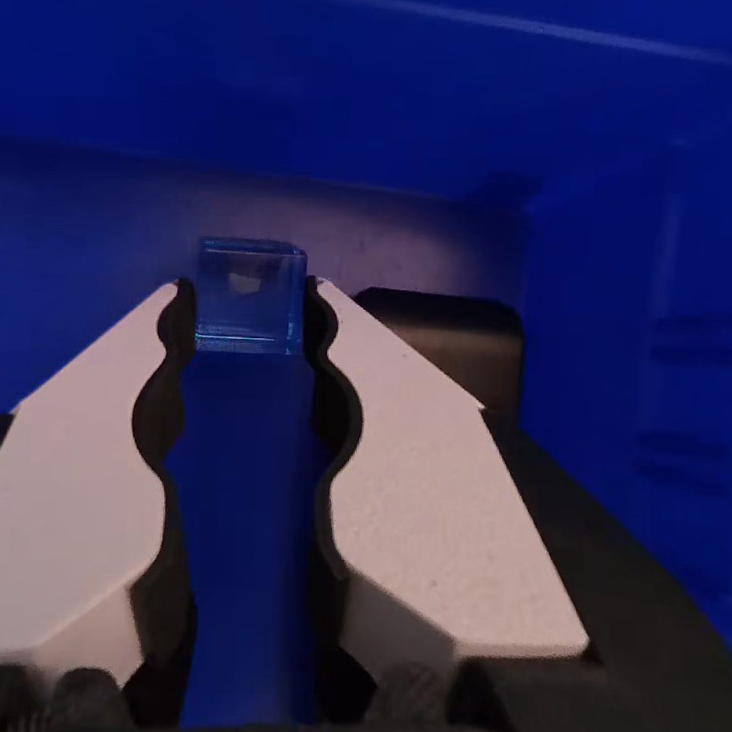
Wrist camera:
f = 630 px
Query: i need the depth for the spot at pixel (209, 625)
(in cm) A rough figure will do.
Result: Roughly 17 cm.
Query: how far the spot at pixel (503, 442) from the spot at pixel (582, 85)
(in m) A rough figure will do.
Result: I get 0.07 m.
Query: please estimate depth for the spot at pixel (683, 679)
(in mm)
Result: It's about 68 mm away.
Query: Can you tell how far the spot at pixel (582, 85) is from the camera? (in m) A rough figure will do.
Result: About 0.12 m from the camera.
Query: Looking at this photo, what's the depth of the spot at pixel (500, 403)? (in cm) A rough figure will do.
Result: Somewhere near 17 cm.
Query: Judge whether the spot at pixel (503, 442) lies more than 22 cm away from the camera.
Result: no
